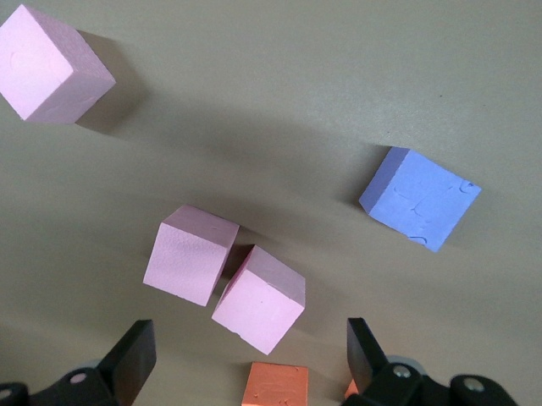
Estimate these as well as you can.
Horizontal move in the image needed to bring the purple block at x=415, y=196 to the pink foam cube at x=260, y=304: left.
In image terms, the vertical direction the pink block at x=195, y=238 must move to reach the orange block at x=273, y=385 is down.
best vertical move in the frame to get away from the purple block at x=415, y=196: down
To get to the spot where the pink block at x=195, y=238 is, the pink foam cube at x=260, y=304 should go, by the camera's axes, 2.1 in left, 2.2 in up and 0.4 in back.
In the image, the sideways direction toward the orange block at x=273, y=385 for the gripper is right.
